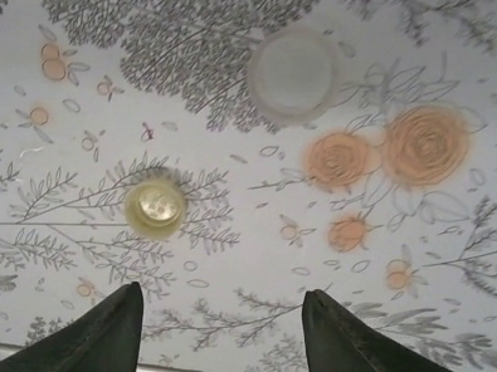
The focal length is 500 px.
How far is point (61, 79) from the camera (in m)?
0.234
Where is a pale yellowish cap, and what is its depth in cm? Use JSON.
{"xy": [156, 201], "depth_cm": 25.4}
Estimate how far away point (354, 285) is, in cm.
26.6
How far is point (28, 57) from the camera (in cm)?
23.1
